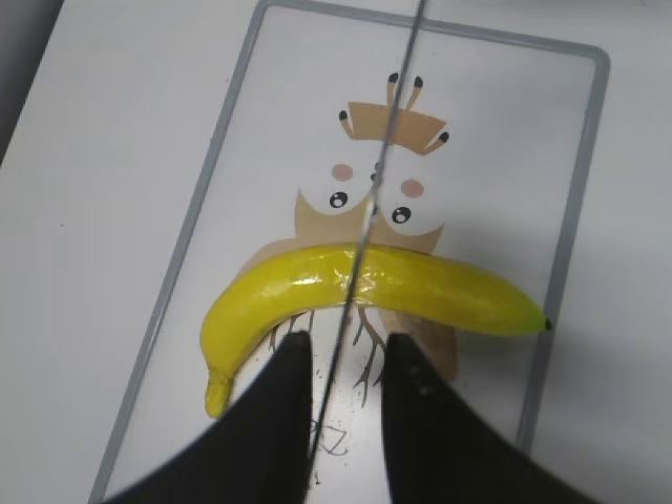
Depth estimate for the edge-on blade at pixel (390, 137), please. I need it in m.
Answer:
approx. 0.300 meters
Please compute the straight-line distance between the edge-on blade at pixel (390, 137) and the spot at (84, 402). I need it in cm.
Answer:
approx. 24.2 centimeters
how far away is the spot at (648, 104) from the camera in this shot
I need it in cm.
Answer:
approx. 28.2 centimeters
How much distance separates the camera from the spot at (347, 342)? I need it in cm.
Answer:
approx. 28.8 centimeters
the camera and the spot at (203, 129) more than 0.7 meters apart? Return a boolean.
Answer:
false
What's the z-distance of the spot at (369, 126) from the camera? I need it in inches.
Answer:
approx. 11.9 inches
